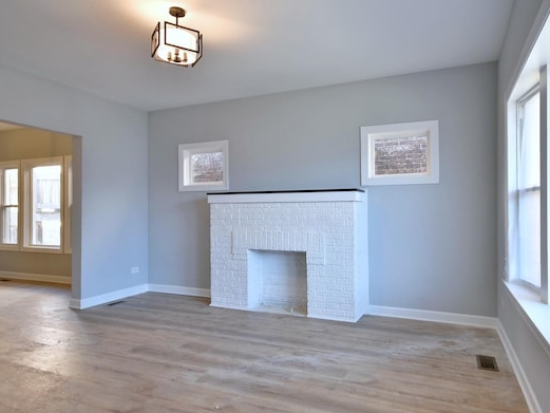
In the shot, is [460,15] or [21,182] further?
[21,182]

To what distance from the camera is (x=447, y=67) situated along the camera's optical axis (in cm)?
385

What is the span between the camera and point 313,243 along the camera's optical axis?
4192mm

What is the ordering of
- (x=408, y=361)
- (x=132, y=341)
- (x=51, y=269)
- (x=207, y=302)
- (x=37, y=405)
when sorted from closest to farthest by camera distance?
(x=37, y=405)
(x=408, y=361)
(x=132, y=341)
(x=207, y=302)
(x=51, y=269)

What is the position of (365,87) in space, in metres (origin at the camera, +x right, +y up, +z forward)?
(1.09, 1.42, 4.29)

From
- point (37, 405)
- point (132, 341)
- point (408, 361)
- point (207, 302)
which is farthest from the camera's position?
point (207, 302)

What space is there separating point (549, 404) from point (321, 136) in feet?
11.3

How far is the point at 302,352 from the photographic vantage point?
3.17 metres

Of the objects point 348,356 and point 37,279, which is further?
point 37,279

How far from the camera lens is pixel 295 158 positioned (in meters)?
4.71

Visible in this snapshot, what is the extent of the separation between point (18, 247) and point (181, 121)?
4.22m

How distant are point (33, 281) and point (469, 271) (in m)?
7.14

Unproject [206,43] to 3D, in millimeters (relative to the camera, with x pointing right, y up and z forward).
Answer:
(-628, 1505, 3433)

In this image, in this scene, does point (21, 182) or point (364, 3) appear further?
point (21, 182)

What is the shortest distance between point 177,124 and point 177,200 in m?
1.15

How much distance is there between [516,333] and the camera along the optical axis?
8.67 feet

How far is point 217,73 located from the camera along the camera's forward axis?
164 inches

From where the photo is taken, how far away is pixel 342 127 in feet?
14.5

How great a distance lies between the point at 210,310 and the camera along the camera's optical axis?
15.2ft

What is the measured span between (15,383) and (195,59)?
9.12 ft

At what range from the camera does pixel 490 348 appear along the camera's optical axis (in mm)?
3116

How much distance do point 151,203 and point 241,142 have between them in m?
1.80

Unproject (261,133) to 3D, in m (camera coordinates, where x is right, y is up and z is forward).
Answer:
(-0.18, 0.98, 4.95)
